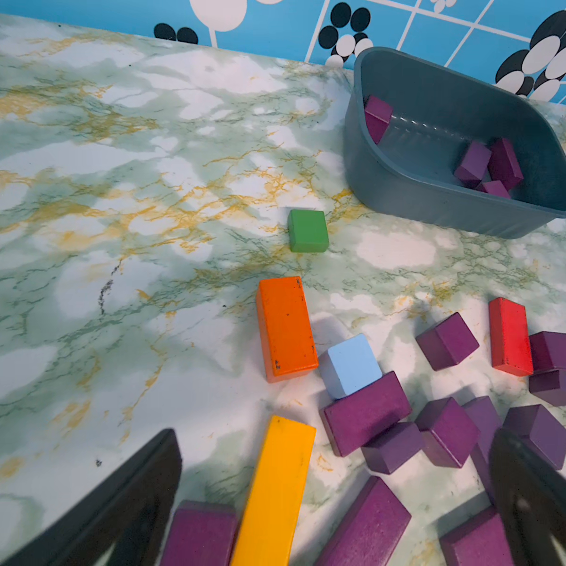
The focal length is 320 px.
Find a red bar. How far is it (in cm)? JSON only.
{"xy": [509, 337], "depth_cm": 28.0}
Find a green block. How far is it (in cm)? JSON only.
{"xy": [308, 232], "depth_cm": 25.9}
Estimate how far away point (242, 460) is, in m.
0.19
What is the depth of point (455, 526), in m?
0.21
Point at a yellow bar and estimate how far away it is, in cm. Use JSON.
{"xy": [280, 478], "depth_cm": 18.0}
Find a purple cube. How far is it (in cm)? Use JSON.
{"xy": [446, 343], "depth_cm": 23.9}
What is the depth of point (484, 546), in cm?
20.0
